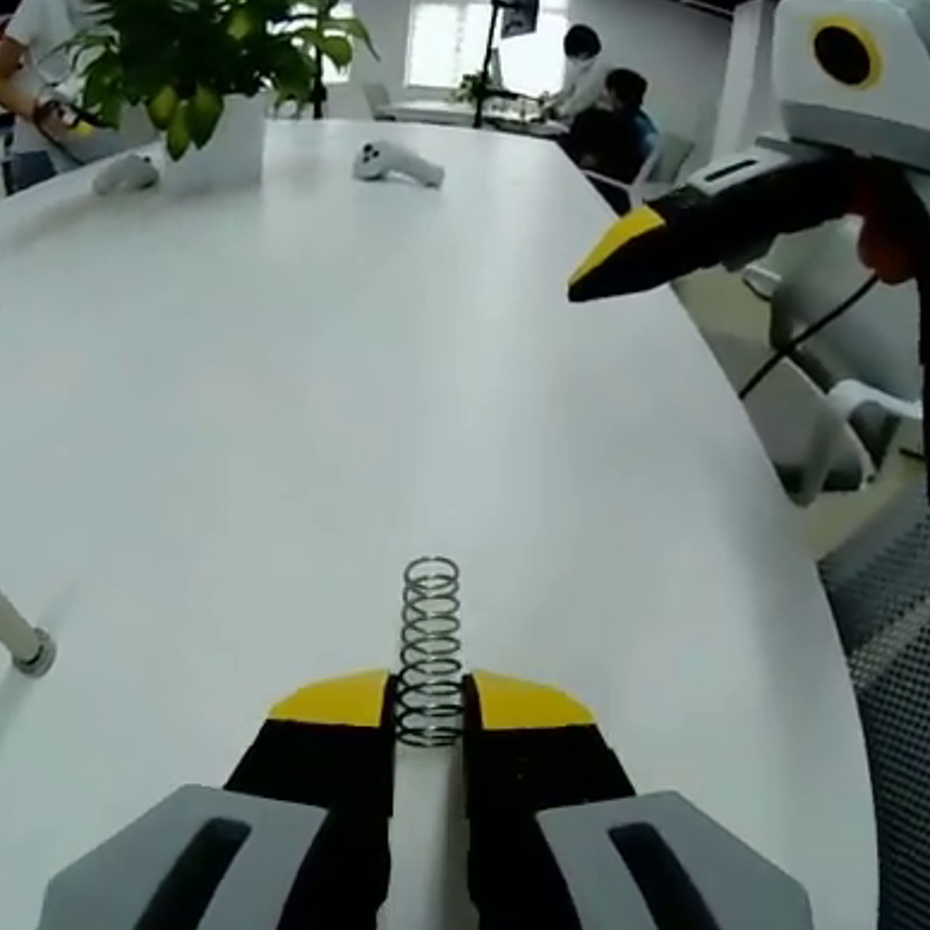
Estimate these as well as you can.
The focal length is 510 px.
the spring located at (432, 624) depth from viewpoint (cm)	14.3
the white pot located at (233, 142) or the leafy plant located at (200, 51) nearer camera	leafy plant
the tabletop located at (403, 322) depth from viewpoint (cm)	28.7
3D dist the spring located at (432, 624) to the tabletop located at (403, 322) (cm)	19.0
